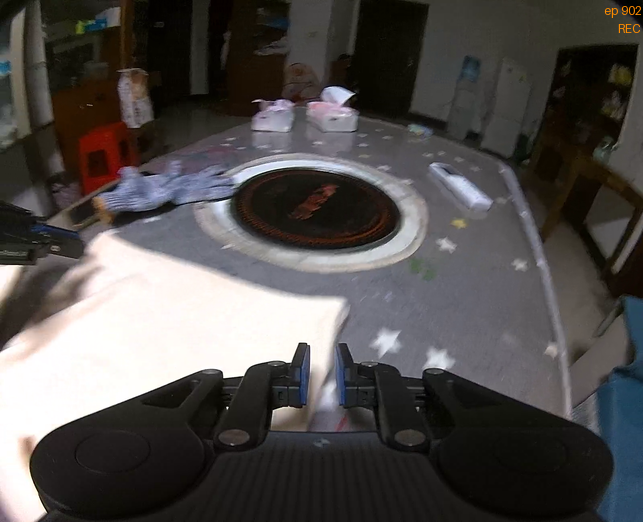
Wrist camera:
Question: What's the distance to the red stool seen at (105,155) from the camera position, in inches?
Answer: Roughly 52.9 inches

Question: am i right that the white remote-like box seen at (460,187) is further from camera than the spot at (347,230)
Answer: Yes

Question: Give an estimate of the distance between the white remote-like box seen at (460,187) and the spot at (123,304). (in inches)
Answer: Roughly 20.1 inches

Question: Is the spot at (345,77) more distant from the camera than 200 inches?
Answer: No

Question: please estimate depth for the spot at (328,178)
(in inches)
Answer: Roughly 17.7 inches

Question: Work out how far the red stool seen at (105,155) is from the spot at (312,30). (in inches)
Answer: Roughly 123.9 inches

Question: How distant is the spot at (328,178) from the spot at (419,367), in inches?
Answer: Roughly 13.0 inches

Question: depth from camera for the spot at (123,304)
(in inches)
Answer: Roughly 8.7 inches

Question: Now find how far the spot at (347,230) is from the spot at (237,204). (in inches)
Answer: Roughly 5.8 inches

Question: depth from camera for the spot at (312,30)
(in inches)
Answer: Roughly 113.4 inches

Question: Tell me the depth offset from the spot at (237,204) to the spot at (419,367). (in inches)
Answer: Roughly -5.9 inches

